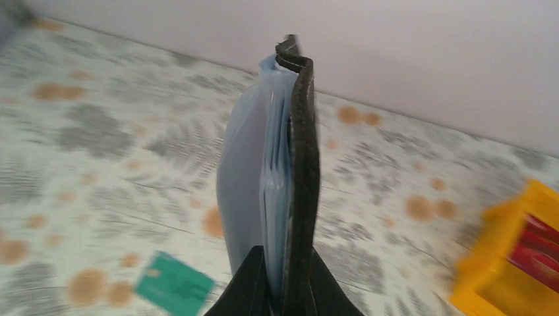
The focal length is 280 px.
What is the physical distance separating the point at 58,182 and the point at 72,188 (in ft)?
0.07

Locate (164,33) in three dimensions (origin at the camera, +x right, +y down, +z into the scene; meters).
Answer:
(-0.200, -0.218, 0.484)

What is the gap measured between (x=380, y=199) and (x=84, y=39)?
1.923 ft

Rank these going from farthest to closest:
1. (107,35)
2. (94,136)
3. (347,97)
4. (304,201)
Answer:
(107,35) → (347,97) → (94,136) → (304,201)

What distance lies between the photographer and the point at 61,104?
1.463ft

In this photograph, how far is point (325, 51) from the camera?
419 mm

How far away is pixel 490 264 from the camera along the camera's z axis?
302 millimetres

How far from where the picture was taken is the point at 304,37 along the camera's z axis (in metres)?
0.41

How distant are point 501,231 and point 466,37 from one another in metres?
0.24

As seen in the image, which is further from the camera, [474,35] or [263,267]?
[474,35]

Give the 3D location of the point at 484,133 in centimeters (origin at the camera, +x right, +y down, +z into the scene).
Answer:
(33.8, -4.4, 46.4)

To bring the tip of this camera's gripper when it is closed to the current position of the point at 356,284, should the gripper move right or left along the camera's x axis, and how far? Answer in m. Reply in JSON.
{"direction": "right", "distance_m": 0.093}

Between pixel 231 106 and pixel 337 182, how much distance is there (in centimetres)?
21.0

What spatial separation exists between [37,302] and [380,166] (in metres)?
0.47

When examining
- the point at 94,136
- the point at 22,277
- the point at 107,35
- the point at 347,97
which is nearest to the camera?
the point at 22,277

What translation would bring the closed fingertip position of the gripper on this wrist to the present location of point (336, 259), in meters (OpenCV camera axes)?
(0.070, 0.094, 0.270)

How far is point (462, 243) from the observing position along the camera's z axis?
1.261 ft

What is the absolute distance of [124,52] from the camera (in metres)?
0.50

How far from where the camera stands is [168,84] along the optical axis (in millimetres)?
477

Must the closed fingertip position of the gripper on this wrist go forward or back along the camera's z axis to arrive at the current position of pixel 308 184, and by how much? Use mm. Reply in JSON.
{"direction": "back", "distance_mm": 33}

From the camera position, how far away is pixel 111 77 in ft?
1.57

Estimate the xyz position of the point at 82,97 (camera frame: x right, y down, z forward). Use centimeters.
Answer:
(-32.1, -10.3, 45.5)

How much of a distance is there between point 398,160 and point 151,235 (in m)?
0.37

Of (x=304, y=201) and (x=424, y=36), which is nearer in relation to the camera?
(x=304, y=201)

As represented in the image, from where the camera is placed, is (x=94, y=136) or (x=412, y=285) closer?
(x=412, y=285)

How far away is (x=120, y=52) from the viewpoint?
503mm

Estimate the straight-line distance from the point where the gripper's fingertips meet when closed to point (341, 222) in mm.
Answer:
308
